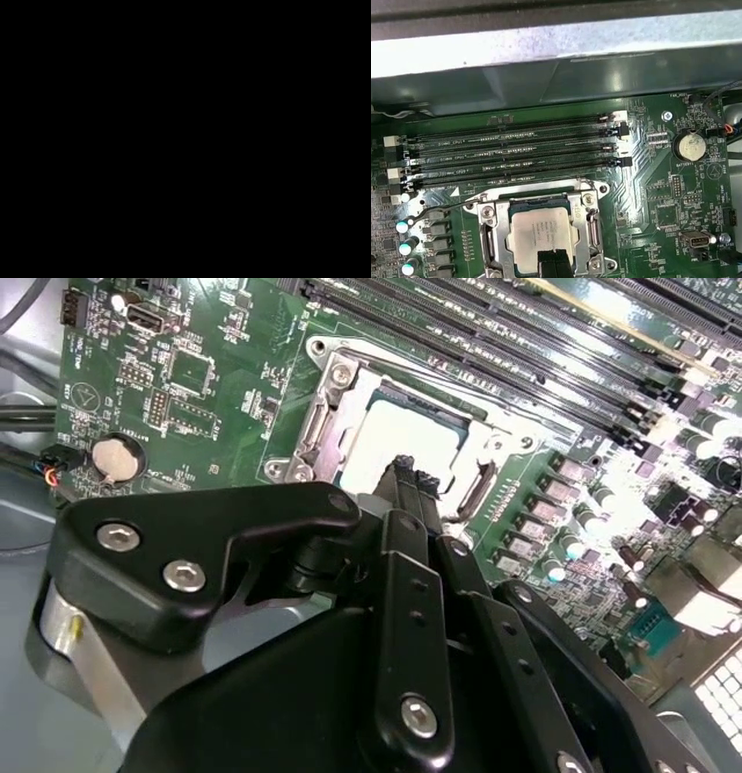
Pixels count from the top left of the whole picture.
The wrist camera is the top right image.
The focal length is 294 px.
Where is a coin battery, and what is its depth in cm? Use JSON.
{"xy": [688, 147], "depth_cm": 20.5}
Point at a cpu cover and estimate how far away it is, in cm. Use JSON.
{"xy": [590, 228], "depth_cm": 20.3}
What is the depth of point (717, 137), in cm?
21.3
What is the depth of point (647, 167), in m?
0.210
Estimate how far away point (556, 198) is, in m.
0.201
